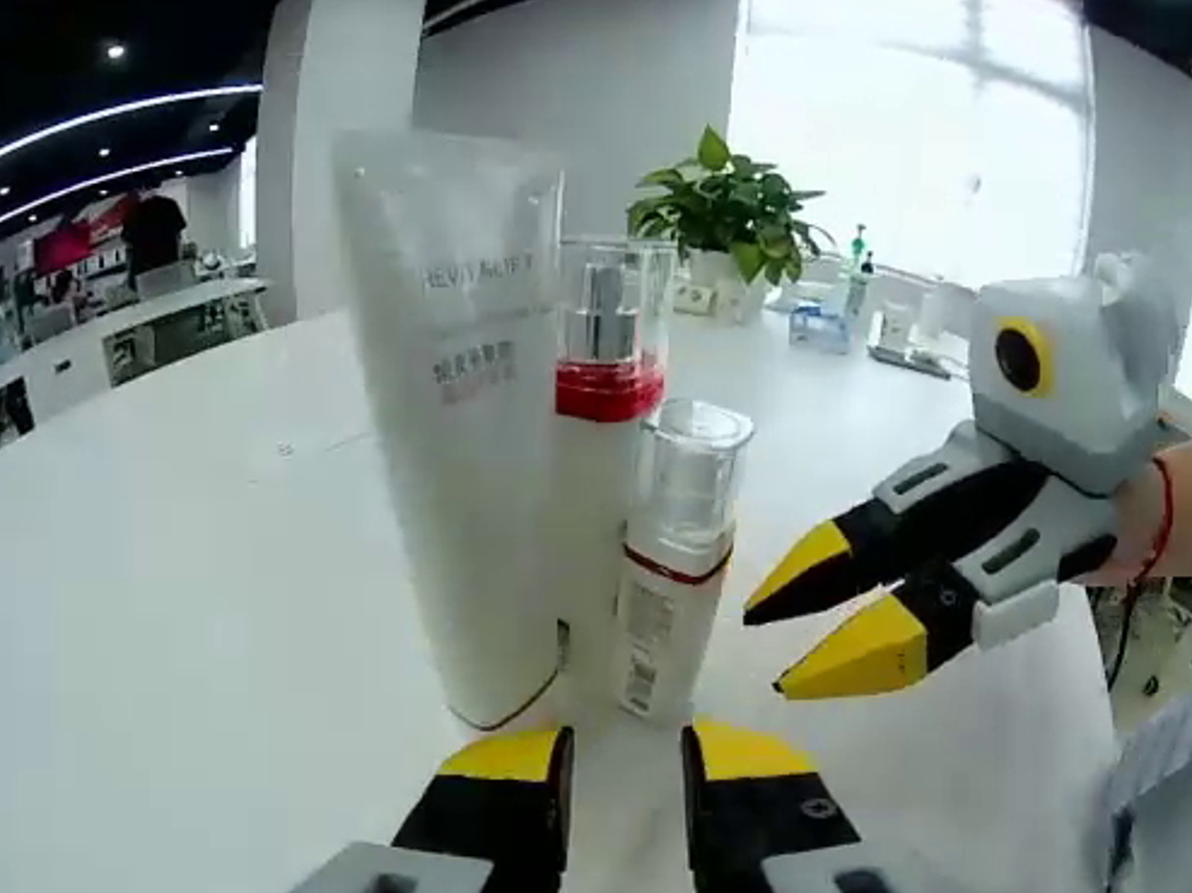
in the picture, is the smaller bottle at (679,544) down or up relative to the potted plant?

down

So the gripper opens to 2 centimeters. Is the smaller bottle too wide for it? (yes/no)

yes

Camera-relative depth: does the smaller bottle move closer or farther to get to the potted plant?

farther

